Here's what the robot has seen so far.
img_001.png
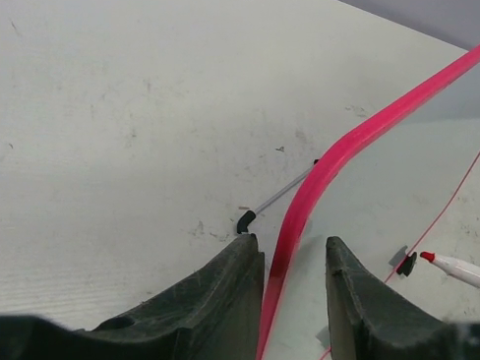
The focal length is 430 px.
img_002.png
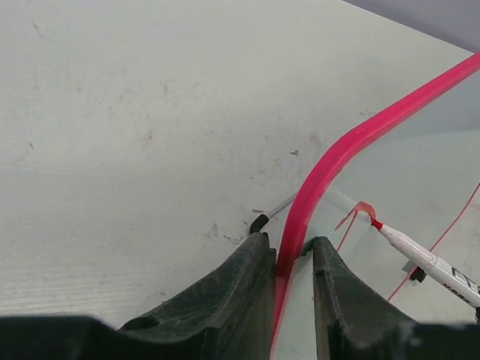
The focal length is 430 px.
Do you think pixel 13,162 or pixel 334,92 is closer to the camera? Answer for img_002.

pixel 13,162

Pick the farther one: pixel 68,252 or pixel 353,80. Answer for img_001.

pixel 353,80

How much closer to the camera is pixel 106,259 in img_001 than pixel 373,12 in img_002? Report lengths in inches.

13.1 inches

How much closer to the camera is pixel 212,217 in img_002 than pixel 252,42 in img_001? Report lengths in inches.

5.0 inches

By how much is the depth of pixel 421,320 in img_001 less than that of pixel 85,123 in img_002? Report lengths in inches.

12.8 inches

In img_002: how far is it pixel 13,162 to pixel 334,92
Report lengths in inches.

about 14.6 inches

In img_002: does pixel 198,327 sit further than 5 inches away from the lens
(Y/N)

N

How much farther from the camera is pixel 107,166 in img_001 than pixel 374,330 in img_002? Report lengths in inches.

12.8 inches

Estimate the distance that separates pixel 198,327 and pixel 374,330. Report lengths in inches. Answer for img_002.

about 1.1 inches

